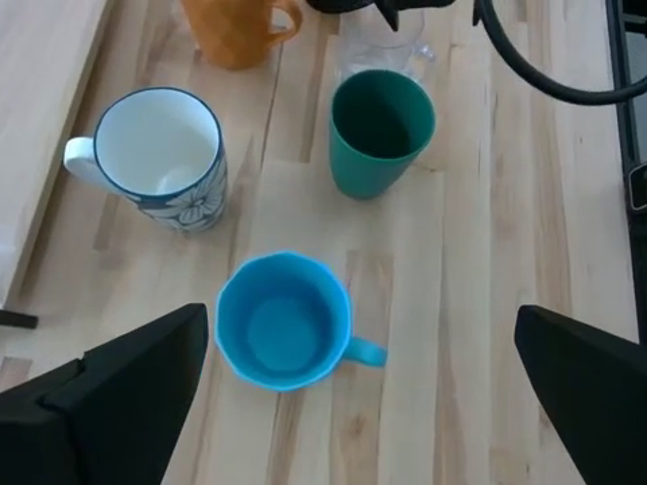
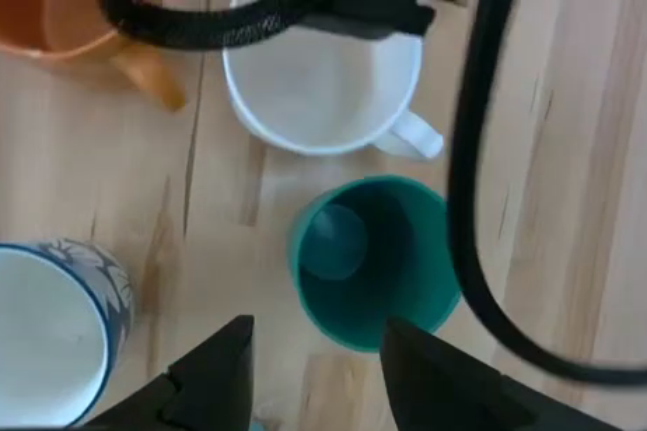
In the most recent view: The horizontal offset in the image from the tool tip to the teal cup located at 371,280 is 2 inches right.
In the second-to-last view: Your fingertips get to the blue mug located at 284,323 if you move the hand 2 inches left, 5 inches down and 9 inches forward.
